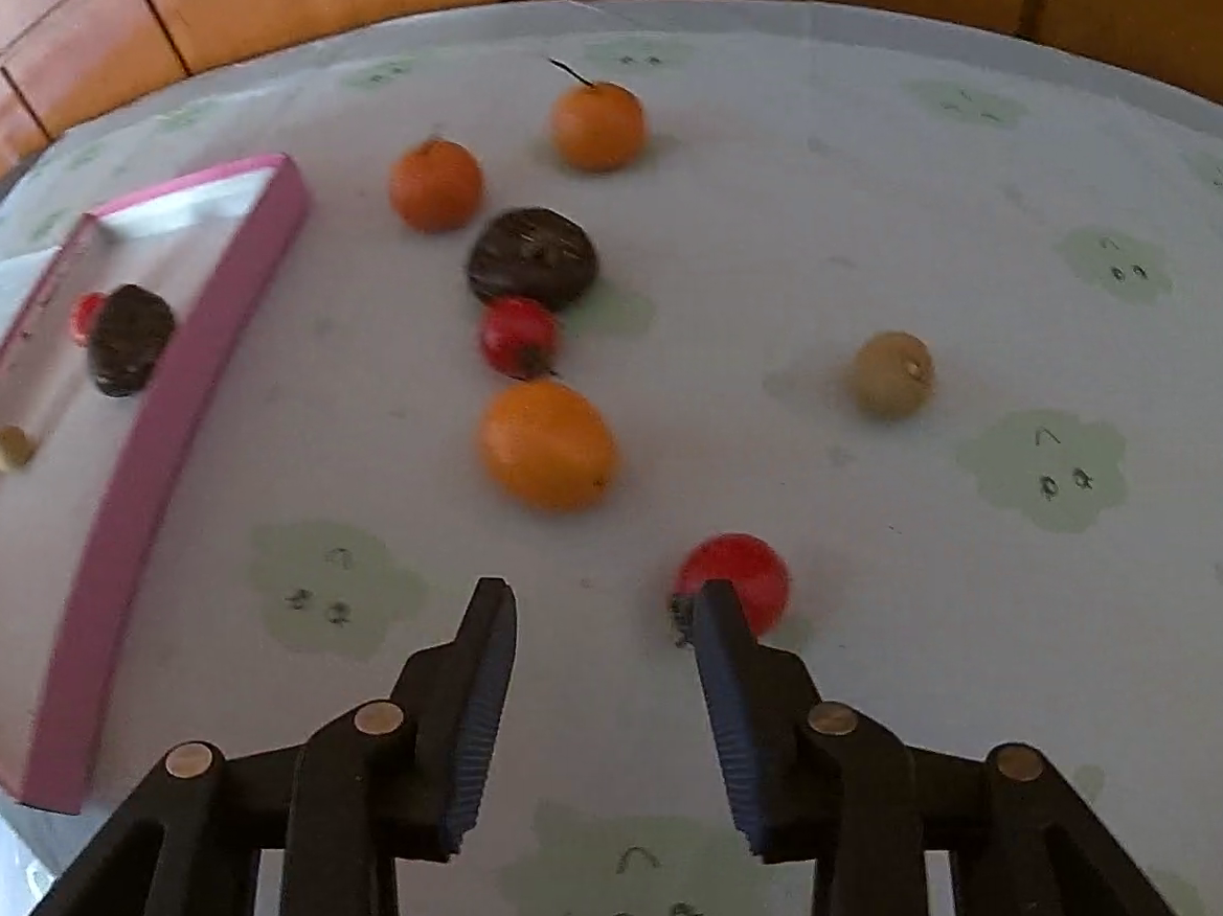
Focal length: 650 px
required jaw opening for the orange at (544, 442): 1.5 inches
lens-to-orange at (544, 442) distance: 6.6 inches
